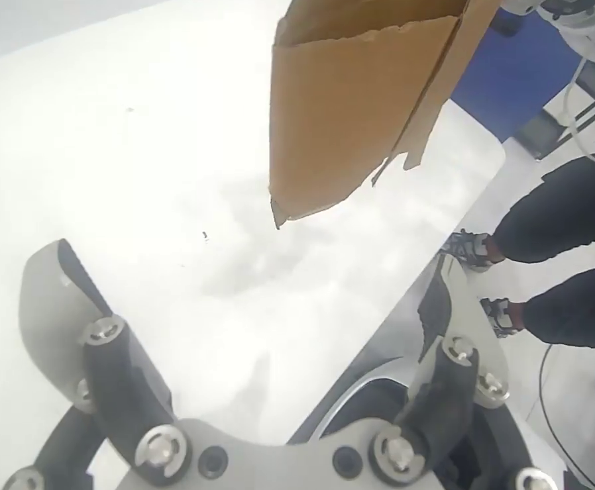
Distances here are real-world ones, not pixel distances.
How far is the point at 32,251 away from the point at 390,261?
400 millimetres

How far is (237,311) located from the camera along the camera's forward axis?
0.33m

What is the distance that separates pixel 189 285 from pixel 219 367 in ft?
0.29

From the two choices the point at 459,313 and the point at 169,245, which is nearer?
the point at 459,313

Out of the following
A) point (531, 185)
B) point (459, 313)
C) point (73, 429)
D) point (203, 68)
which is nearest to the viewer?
point (73, 429)

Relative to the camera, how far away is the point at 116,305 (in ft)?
0.99

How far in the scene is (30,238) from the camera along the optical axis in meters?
0.31

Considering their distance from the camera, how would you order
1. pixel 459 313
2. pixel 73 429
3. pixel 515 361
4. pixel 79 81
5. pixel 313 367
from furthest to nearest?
pixel 515 361
pixel 79 81
pixel 313 367
pixel 459 313
pixel 73 429

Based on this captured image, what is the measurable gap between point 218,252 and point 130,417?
297 mm

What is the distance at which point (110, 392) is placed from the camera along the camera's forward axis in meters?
0.06

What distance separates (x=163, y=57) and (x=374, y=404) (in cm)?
80.1

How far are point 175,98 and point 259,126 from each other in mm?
123

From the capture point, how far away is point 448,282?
0.366 ft

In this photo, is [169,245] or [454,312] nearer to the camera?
[454,312]

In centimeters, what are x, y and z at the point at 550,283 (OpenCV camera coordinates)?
(108.4, 16.7, 135.5)

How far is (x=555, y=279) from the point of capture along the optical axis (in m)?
1.38

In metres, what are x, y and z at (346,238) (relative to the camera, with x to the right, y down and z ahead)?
(0.061, -0.008, 0.402)

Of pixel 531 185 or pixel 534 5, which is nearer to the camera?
pixel 534 5

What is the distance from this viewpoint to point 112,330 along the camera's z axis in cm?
7.4

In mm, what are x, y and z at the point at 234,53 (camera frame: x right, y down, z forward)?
(-101, -308, 496)

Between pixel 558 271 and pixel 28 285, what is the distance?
182.0 centimetres

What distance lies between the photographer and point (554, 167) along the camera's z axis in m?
1.76

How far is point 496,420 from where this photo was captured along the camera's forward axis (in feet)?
0.26
